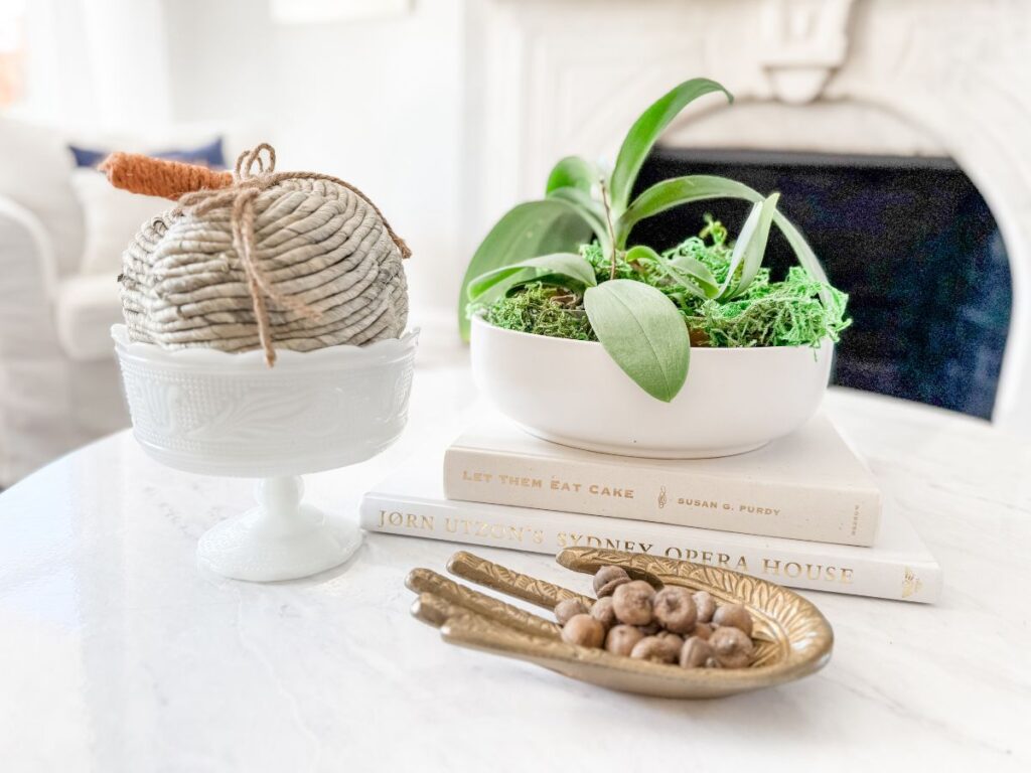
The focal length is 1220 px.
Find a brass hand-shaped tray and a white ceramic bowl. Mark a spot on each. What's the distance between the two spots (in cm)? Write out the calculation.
Brass hand-shaped tray: at (543, 643), depth ≈ 51.6 cm
White ceramic bowl: at (630, 413), depth ≈ 64.7 cm
Offset across the image ≈ 10.7 cm
Depth offset = 64.7 - 51.6 = 13.1 cm
Straight-line distance = √(offset across the image² + depth offset²) = √(10.7² + 13.1²) = 16.9 cm
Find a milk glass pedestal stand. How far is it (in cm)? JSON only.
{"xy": [268, 438], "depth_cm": 57.8}
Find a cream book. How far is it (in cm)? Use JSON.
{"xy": [706, 547], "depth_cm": 63.4}
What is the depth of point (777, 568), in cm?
62.7
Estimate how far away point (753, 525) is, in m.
0.639
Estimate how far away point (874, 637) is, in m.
0.585
